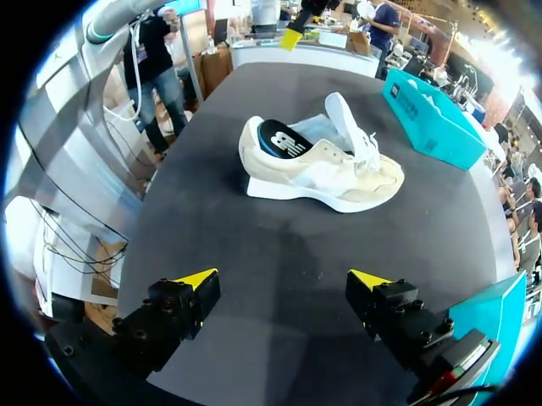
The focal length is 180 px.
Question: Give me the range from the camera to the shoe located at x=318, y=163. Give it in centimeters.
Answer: Looks like 22.6 centimeters.

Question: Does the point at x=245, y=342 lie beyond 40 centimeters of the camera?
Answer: No

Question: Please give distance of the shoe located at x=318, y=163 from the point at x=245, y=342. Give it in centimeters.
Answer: Best guess: 26.8 centimeters.

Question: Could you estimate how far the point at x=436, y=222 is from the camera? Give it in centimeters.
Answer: Maybe 28.2 centimeters.

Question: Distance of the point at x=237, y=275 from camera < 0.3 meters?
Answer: Yes

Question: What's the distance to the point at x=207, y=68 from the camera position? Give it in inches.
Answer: It's about 52.8 inches away.

